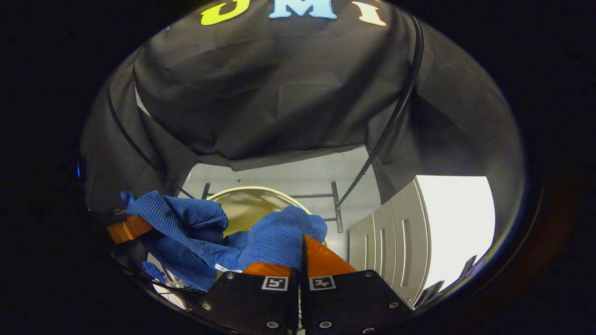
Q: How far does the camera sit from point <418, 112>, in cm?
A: 59.1 cm
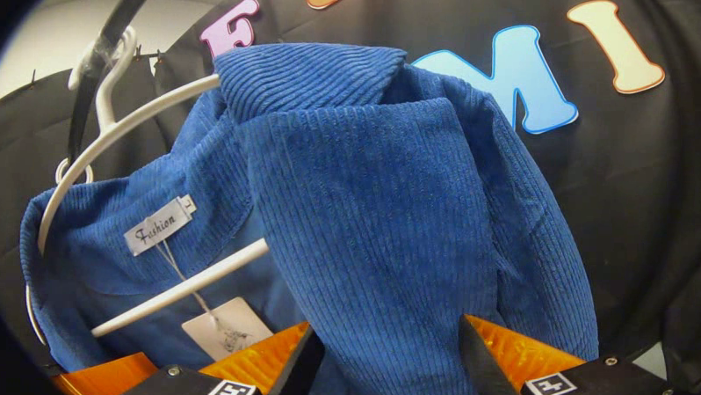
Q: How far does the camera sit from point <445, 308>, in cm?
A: 12.1 cm
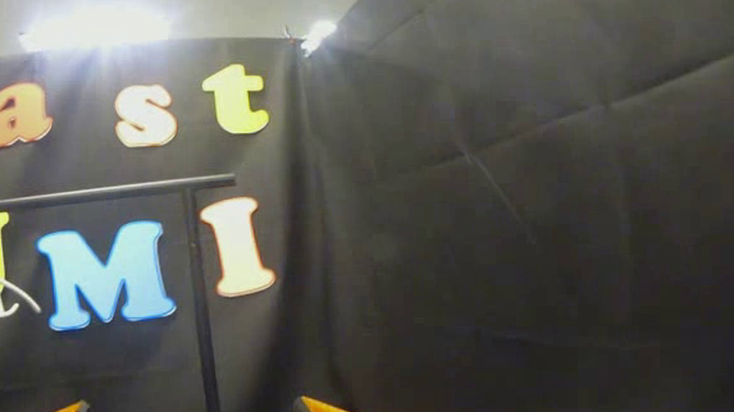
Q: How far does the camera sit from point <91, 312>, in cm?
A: 85.3 cm
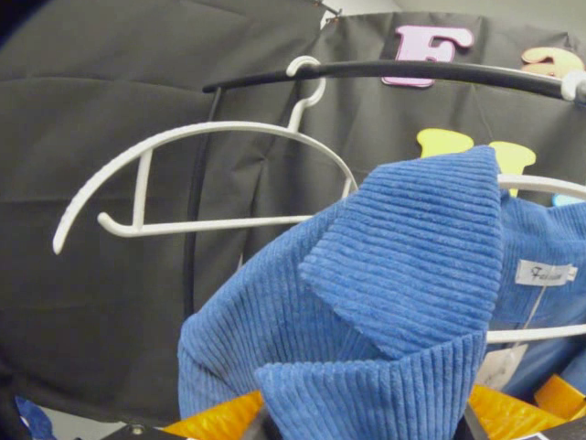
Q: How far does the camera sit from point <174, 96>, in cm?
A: 83.1 cm
